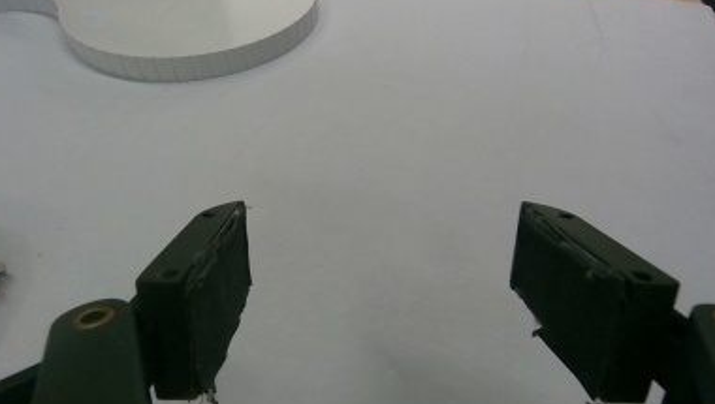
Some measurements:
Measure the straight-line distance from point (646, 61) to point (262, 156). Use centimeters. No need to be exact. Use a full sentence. The estimated distance from point (262, 156) to point (646, 61) is 25 cm.
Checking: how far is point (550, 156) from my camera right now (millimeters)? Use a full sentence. Point (550, 156) is at a depth of 207 mm.
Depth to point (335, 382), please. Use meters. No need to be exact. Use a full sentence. The camera is separated from point (335, 382) by 0.13 m.
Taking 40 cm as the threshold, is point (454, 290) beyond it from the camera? No
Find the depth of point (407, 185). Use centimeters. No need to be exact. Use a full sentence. Along the camera's viewing axis, point (407, 185) is 19 cm out.
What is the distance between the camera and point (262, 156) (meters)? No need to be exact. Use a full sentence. Relative to the camera, point (262, 156) sits at a depth of 0.20 m.
